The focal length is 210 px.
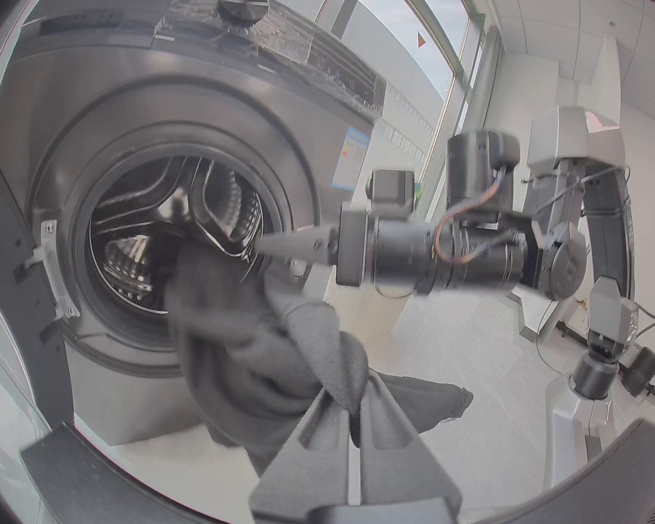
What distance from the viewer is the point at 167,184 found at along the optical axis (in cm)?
40.7

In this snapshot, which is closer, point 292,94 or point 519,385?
point 292,94

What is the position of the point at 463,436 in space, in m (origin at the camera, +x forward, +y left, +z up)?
(0.498, -0.453, -0.615)

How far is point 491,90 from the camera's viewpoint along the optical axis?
140.8 centimetres

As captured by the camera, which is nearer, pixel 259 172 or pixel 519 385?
pixel 259 172

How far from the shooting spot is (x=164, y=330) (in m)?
0.30

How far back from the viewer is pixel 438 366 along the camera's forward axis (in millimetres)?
814

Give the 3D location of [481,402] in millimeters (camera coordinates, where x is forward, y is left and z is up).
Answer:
(635, -632, -608)

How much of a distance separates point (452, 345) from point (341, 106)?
1.20 meters

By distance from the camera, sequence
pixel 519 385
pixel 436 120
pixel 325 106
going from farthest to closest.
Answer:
pixel 436 120
pixel 519 385
pixel 325 106

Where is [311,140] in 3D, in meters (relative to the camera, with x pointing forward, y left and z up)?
(0.297, 0.028, 0.189)

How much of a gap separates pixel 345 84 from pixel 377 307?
72.1 centimetres

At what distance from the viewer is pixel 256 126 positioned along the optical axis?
0.793 ft

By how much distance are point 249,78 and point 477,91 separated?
100.37 inches

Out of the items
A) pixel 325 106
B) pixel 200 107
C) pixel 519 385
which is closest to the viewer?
pixel 200 107

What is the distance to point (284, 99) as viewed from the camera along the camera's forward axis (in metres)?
0.24

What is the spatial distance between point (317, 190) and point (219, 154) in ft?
0.56

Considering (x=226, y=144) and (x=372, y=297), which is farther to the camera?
(x=372, y=297)

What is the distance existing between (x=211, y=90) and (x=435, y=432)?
967 mm

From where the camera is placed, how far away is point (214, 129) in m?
0.22

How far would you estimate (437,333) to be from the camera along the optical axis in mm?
1058

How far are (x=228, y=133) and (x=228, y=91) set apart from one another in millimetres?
52

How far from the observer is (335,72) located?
249 mm
